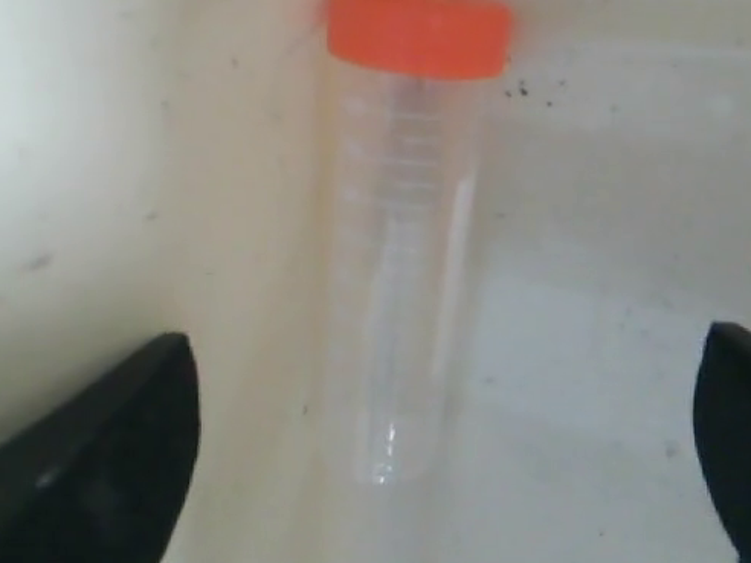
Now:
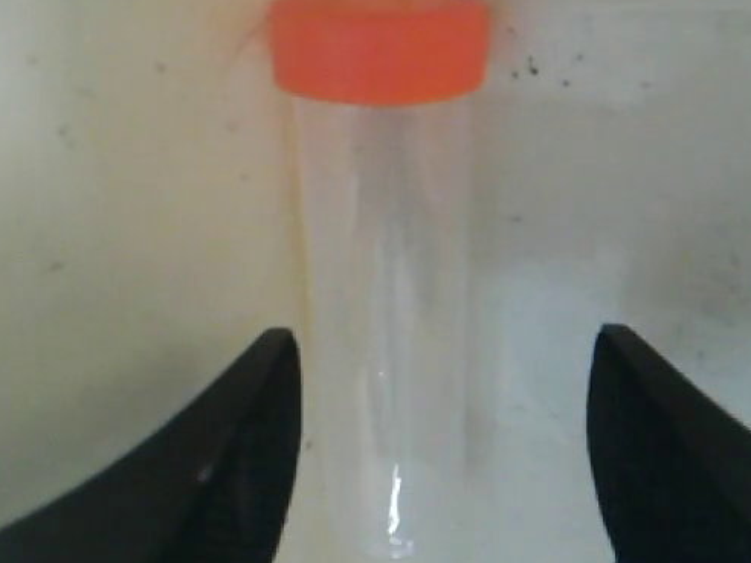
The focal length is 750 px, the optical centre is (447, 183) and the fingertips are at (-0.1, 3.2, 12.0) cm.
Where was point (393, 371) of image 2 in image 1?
[393, 320]
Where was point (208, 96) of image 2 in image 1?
[264, 83]
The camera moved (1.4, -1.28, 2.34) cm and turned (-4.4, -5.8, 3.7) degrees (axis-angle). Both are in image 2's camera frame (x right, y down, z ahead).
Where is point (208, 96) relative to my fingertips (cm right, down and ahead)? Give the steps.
Same point in image 1: (264, 83)
Lens distortion: small
Without the rotation = (264, 83) rotated by (4.4, 5.8, -3.7) degrees = (333, 36)
Disparity in x = 333 - 208 = 125 px
Pixels from centre = 333 - 447 = -114 px
Depth = (focal length * move right - pixels from centre * move ahead) / disparity = (750 * 1.4 - (-114) * 2.34) / 125 = (1050 - (-266.76)) / 125 = 1316.76 / 125 = 10.5 cm
Right of the camera = (x - centre x) * depth / focal length = (208 - 447) * 10.5 / 750 = -3.3 cm
Down from the camera = (y - centre y) * depth / focal length = (96 - 183) * 10.5 / 750 = -1.2 cm
From the fingertips = (right, down, depth) - fingertips = (-3.3, -1.2, 10.5) - (-0.1, 3.2, 12.0) = (-3.2, -4.4, -1.5) cm
Between the fingers? no
